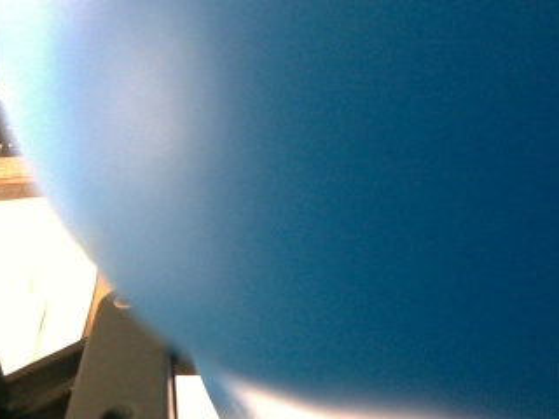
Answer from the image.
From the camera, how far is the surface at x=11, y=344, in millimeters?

335

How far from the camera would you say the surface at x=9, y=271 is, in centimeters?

38.5

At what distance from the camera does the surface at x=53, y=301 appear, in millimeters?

384

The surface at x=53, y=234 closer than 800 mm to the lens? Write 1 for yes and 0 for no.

1

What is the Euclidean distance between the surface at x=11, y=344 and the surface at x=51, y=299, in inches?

2.2

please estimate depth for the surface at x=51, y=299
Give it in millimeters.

384

